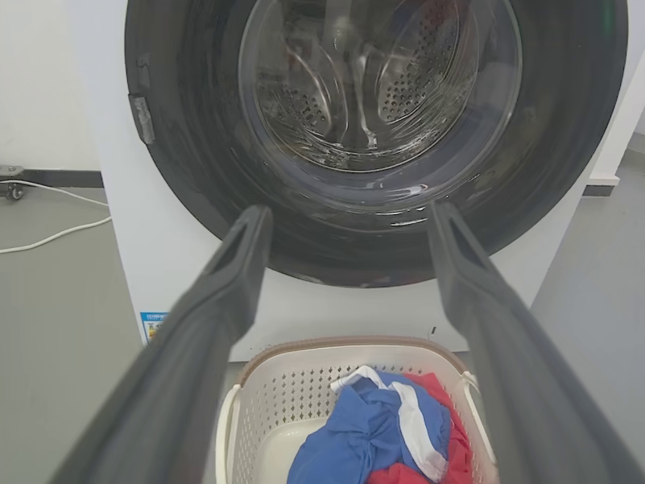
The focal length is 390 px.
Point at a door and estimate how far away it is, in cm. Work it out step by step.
Pixel: (193, 30)
Endpoints: (130, 99), (613, 99)
Size in pixels = 613 - 130 = 483 px
Physical size: about 47.9 cm
Depth = focal length * physical size / size in pixels = 390 * 47.9 / 483 = 38.7 cm
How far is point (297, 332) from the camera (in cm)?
59.8
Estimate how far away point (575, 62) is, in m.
0.394
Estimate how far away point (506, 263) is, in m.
0.579
